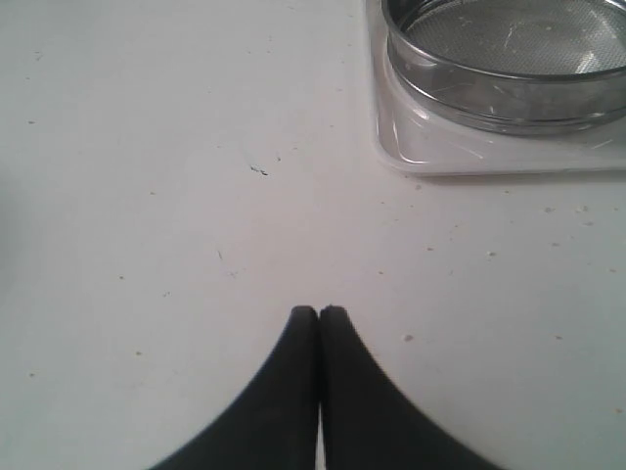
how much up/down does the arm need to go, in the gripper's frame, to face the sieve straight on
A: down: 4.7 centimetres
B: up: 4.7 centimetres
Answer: B
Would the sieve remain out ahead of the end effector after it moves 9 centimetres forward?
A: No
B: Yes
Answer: B
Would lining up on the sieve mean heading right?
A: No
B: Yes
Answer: B
